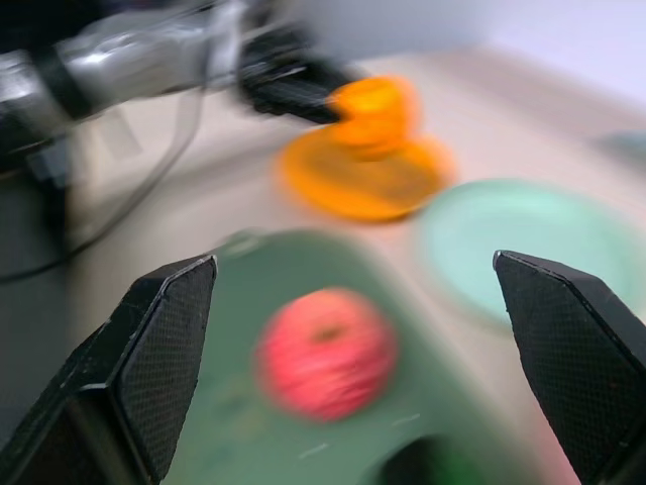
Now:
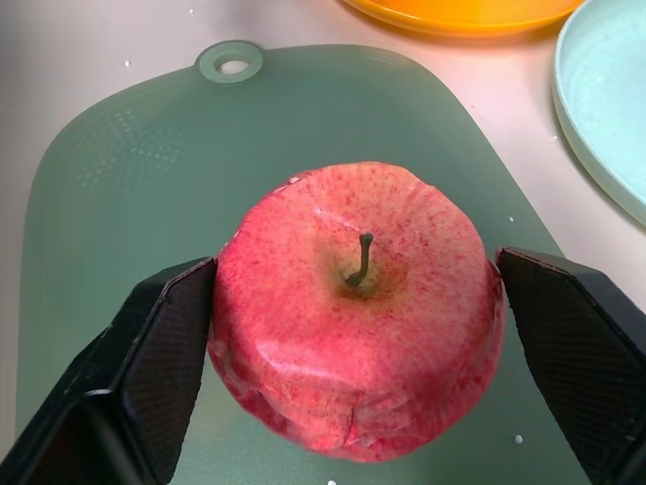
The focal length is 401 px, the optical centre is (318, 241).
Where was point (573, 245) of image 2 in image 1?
[445, 331]
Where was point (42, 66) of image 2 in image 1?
[138, 261]
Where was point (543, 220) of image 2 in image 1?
[428, 320]
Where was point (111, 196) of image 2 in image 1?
hidden
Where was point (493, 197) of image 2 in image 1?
[399, 311]
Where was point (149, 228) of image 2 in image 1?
[213, 345]
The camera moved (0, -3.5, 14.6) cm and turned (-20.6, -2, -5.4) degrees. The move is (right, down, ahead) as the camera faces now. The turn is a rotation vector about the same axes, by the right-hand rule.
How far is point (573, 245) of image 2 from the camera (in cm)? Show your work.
Match in image 1: (445, 331)
Lens distortion: small
Corrected for the turn = (445, 331) rotated by (20.6, 2, 5.4) degrees = (456, 198)
Disparity in x = 456 - 573 = -117 px
Pixels from centre = 456 - 318 = 138 px
Depth = (focal length * move right - pixels from centre * move ahead) / disparity = (401 * 0 - 138 * 14.6) / (-117) = (0 - 2014.8) / (-117) = -2014.8 / (-117) = 17.2 cm
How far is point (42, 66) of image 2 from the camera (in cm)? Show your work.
Match in image 1: (138, 261)
Lens distortion: small
Corrected for the turn = (138, 261) rotated by (20.6, 2, 5.4) degrees = (151, 96)
Disparity in x = 151 - 42 = 109 px
Pixels from centre = 151 - 318 = -167 px
Depth = (focal length * move right - pixels from centre * move ahead) / disparity = (401 * 0 - (-167) * 14.6) / 109 = (0 - (-2438.2)) / 109 = 2438.2 / 109 = 22.4 cm
